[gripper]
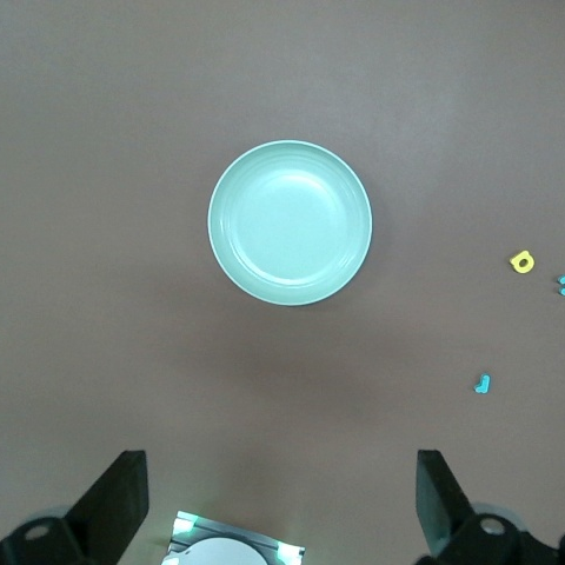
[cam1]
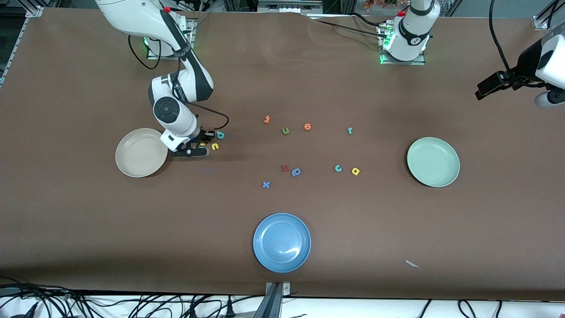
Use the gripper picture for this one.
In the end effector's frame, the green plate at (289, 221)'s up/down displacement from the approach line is 10.8 centimetres up.
